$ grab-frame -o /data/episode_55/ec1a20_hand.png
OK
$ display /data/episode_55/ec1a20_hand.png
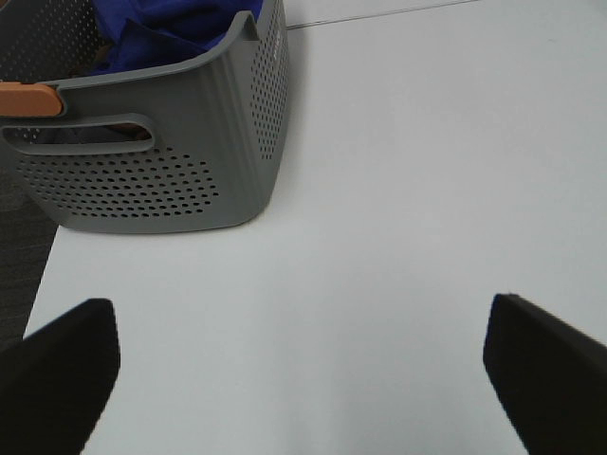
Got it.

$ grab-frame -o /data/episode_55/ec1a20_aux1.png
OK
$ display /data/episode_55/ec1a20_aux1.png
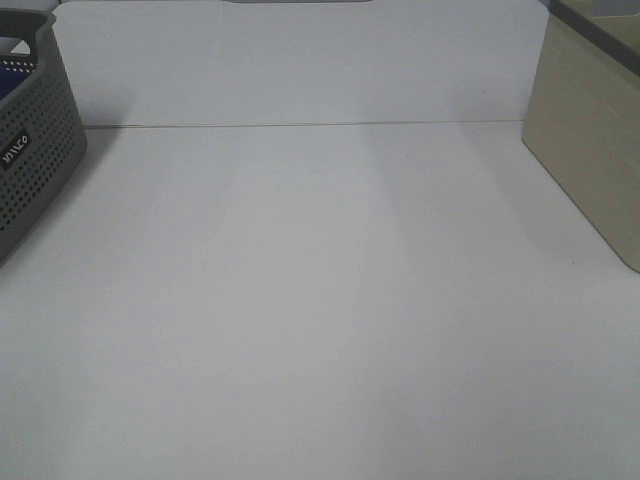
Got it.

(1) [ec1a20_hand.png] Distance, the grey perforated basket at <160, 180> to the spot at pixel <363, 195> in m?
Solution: approx. 0.197m
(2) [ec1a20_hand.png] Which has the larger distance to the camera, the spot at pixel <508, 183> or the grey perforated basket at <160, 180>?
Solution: the spot at pixel <508, 183>
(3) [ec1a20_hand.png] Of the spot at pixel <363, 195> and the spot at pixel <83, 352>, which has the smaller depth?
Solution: the spot at pixel <83, 352>
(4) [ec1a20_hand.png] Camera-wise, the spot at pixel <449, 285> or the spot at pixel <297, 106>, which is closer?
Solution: the spot at pixel <449, 285>
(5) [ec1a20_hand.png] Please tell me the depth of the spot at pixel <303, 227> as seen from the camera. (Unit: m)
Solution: approx. 0.454m
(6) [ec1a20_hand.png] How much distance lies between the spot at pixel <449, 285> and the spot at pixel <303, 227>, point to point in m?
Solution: approx. 0.143m
